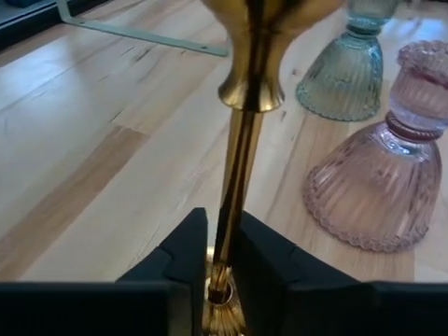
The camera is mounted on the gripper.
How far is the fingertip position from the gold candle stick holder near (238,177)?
About 38 mm straight-line.
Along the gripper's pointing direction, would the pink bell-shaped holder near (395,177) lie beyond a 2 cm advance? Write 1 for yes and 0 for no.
1
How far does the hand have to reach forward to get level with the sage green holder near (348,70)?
154 mm from the fingertips.
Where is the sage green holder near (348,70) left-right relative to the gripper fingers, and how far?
114 mm to the right or so.
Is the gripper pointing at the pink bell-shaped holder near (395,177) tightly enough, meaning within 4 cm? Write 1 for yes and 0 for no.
0
